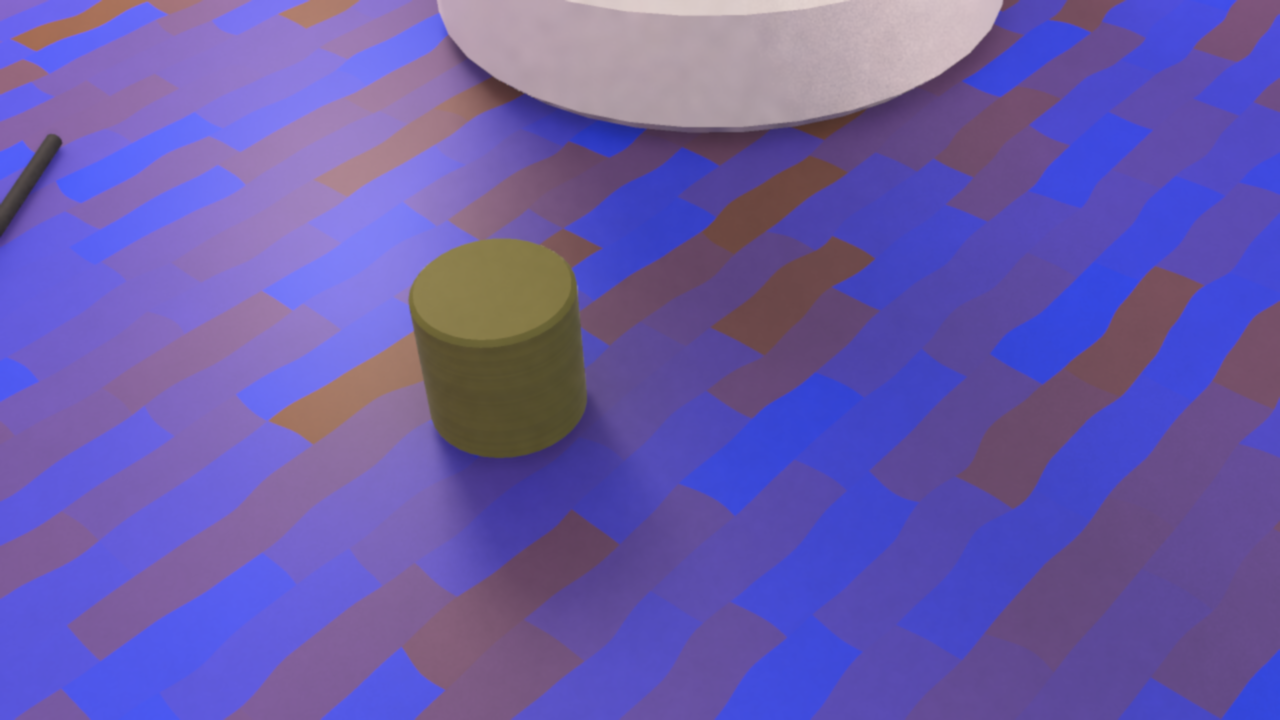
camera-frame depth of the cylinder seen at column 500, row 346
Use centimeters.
22.2 centimetres
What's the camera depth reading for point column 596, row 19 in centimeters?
29.4 centimetres
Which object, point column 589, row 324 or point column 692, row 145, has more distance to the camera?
point column 692, row 145
